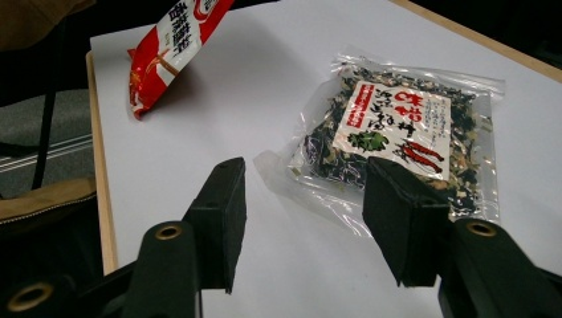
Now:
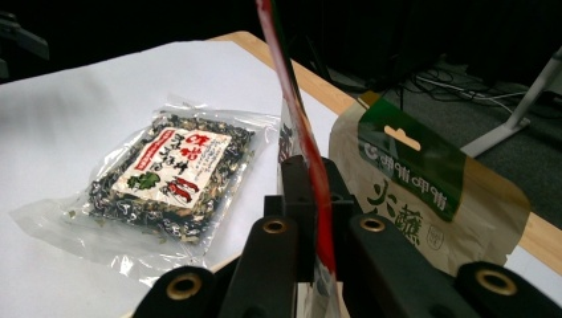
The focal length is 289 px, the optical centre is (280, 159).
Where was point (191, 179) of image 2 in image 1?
[427, 144]
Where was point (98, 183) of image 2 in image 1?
[313, 138]
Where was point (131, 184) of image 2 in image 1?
[355, 143]
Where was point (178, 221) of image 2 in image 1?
[438, 196]
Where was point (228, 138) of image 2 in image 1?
[446, 99]
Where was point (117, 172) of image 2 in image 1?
[330, 127]
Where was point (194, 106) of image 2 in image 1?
[374, 61]
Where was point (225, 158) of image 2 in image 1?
[457, 123]
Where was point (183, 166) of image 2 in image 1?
[409, 127]
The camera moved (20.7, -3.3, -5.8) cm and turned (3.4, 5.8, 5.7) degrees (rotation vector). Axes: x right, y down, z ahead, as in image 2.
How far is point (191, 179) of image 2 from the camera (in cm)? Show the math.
Match in image 1: (427, 144)
Lens distortion: small
With the camera's turn undone = (427, 144) rotated by (-3.4, -5.8, -5.7) degrees = (390, 149)
Parallax in x = 390 - 191 = 199 px
Pixels from centre = 390 - 280 = 110 px
Depth = (focal length * move right - pixels from centre * move ahead) / parallax = (289 * 20.7 - 110 * (-5.8)) / 199 = (5982.3 - (-638)) / 199 = 6620.3 / 199 = 33.3 cm
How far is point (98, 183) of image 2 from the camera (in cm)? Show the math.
Match in image 1: (313, 138)
Lens distortion: small
With the camera's turn undone = (313, 138) rotated by (-3.4, -5.8, -5.7) degrees = (282, 154)
Parallax in x = 282 - 98 = 184 px
Pixels from centre = 282 - 280 = 2 px
Depth = (focal length * move right - pixels from centre * move ahead) / parallax = (289 * 20.7 - 2 * (-5.8)) / 184 = (5982.3 - (-11.6)) / 184 = 5993.9 / 184 = 32.6 cm
